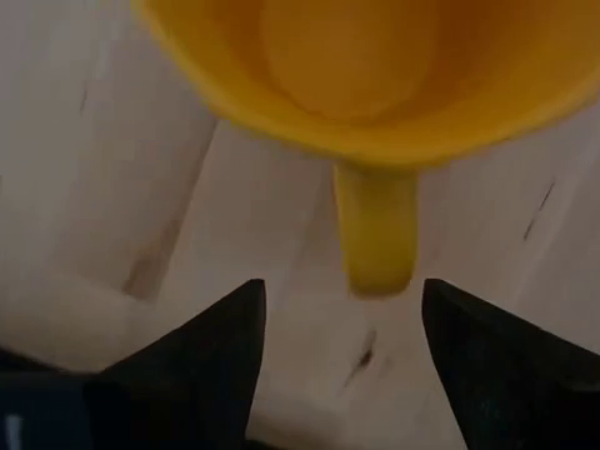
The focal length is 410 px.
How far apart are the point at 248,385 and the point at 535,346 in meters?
0.057

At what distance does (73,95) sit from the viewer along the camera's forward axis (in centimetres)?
15.5

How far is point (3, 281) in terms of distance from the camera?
0.169 metres

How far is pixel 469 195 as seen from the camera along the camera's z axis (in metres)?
0.163

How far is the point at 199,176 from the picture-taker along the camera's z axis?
0.160 m

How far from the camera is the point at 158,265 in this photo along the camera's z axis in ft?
0.549

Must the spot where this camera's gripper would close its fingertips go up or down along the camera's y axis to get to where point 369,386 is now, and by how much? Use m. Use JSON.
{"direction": "down", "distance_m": 0.052}

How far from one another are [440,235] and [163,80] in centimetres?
12.5

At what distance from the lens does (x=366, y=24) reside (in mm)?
149

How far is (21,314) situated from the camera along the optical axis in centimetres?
17.2

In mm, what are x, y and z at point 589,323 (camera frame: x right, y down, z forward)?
(129, 44, 174)

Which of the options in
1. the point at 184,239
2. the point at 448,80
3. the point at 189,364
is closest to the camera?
the point at 189,364

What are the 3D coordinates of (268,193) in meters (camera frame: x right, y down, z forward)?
(-0.013, -0.013, 0.162)

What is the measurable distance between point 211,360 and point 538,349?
0.054 meters

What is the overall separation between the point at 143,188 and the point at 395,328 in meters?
0.120

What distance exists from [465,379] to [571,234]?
0.396 ft

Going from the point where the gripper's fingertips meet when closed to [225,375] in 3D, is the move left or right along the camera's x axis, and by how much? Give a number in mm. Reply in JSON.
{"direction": "left", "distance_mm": 27}

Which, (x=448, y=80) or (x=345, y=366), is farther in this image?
(x=345, y=366)

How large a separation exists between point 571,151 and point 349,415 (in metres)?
0.147

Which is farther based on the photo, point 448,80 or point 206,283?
point 206,283

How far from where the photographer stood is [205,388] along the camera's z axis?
6.2 centimetres

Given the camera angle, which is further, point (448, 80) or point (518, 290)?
point (518, 290)

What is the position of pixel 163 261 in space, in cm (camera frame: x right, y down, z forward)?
(-5.6, 1.5, 16.7)

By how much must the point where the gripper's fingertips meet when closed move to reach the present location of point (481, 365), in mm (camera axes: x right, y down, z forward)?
(21, 7, -33)

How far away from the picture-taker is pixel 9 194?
16.2 cm

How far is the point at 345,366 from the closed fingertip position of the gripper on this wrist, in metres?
0.080

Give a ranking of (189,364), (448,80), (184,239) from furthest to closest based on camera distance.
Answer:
(184,239) > (448,80) > (189,364)
